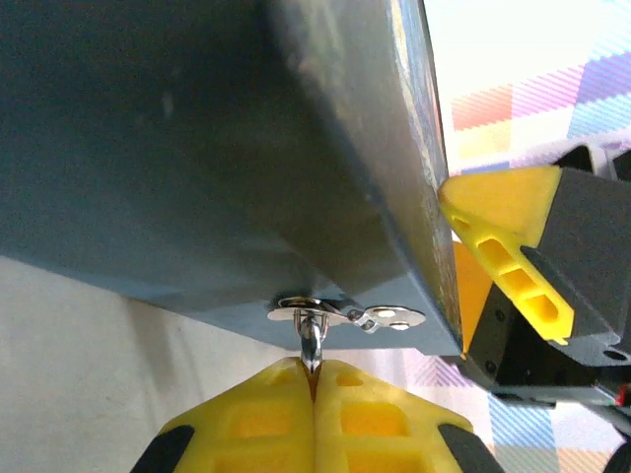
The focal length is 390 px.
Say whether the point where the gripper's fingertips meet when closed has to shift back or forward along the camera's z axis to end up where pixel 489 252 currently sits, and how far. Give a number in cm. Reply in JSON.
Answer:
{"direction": "forward", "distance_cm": 4.0}

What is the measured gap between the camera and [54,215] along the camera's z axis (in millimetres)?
61

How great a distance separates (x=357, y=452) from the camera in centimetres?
5.7

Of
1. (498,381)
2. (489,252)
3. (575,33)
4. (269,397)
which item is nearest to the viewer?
(269,397)

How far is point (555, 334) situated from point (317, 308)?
8.3cm

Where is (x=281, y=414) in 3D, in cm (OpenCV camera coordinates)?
(-0.5, 3.2, 7.0)

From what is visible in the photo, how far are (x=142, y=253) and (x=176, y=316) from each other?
0.05 meters

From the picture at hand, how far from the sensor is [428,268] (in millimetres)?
88

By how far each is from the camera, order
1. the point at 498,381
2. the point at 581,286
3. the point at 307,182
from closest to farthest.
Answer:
1. the point at 307,182
2. the point at 581,286
3. the point at 498,381

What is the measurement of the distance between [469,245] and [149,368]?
0.357ft

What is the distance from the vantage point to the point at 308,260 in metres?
0.07

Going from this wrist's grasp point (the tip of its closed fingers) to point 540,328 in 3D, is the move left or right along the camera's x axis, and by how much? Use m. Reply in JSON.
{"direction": "right", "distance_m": 0.076}

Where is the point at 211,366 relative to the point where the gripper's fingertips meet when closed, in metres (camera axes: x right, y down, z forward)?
(-0.033, 0.007, 0.033)

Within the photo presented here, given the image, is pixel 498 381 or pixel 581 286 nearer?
pixel 581 286

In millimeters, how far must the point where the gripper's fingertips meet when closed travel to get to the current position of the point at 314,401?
22

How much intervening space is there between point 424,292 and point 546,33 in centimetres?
54.1

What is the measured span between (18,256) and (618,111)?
31.05 inches

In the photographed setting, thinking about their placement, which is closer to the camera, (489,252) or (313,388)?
(313,388)

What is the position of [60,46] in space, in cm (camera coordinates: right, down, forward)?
(-2.3, -1.8, 3.5)

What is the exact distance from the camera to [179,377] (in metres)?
0.11

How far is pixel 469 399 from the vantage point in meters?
0.66

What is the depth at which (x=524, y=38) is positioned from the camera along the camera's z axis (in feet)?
1.59

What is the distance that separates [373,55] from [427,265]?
0.156 ft

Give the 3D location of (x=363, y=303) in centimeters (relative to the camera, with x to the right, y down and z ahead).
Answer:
(1.3, 1.6, 9.8)

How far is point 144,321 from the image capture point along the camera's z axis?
103mm

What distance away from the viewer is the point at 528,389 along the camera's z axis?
0.16 metres
